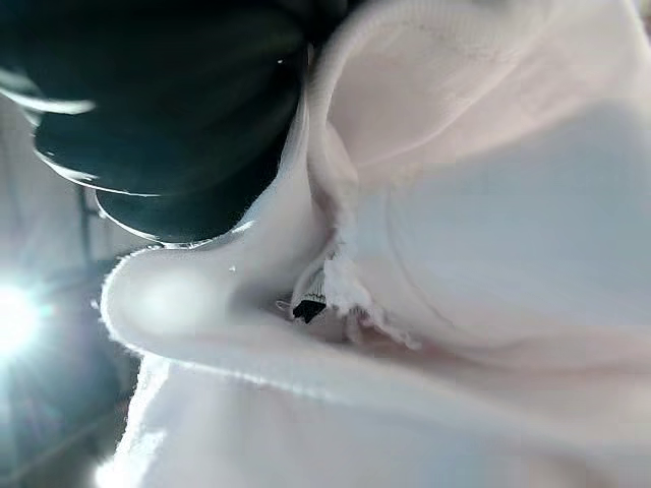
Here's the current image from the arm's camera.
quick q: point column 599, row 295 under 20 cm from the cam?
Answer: Yes
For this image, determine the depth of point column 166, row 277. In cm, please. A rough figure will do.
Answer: Roughly 7 cm
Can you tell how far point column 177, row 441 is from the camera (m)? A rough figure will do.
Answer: Roughly 0.07 m
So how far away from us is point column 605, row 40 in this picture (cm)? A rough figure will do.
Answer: Roughly 10 cm
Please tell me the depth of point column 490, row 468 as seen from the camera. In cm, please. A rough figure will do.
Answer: Roughly 7 cm
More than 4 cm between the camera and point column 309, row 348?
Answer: Yes
